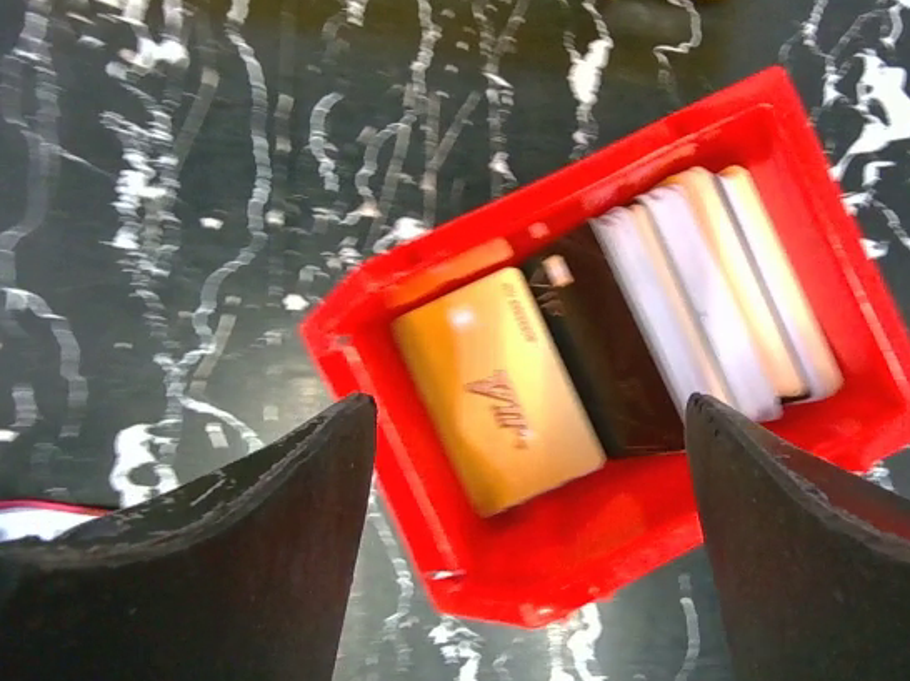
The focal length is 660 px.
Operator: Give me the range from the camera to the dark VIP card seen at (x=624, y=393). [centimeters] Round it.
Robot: The dark VIP card seen at (x=624, y=393) sits about 24 centimeters away.
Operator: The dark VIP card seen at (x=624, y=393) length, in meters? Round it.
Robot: Roughly 0.09 meters at its longest.
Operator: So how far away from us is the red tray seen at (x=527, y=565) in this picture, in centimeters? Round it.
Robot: I'd say 22 centimeters.
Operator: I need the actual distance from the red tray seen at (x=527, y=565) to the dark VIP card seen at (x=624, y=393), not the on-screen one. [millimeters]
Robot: Close to 70 millimeters.
